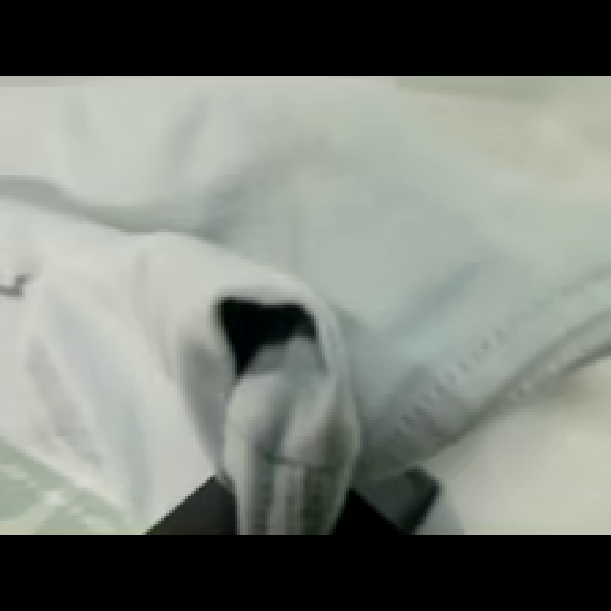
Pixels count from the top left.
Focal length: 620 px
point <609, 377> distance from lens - 0.16 meters
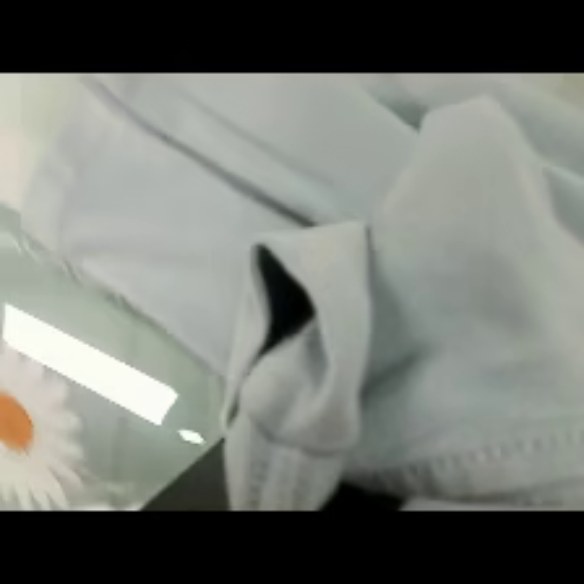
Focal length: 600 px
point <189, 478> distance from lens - 0.15 meters
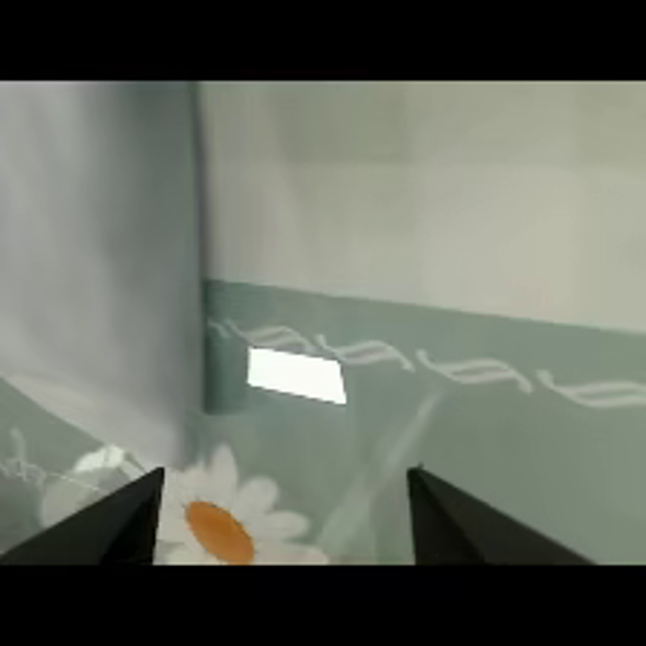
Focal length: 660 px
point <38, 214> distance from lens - 0.25 meters
